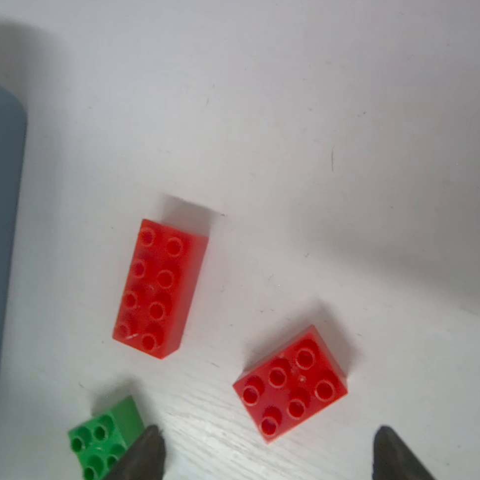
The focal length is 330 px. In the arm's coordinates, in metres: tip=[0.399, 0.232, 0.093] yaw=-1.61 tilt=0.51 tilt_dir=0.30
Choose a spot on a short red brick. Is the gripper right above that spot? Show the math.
Short red brick: pixel (290, 384)
Spot straight below the gripper: (289, 372)
Offset right in the image ≈ 0.001 m
Offset up in the image ≈ -0.006 m
Image right, in the arm's axes = (cos(yaw), sin(yaw)) = (cos(-1.61), sin(-1.61)) = (-0.039, -0.999)
Image up, in the arm's axes = (-sin(yaw), cos(yaw)) = (0.999, -0.039)
Move = offset right · image right + offset up · image up = 0.001 · (-0.039, -0.999) + (-0.006) · (0.999, -0.039) = (-0.006, -0.001) m
New position = tip + move = (0.399, 0.232) + (-0.006, -0.001) = (0.393, 0.231) m
Length of the move = √((-0.006)² + (-0.001)²) = 0.006 m
Lined up (within 0.02 m)? 0.006 < 0.02, so yes
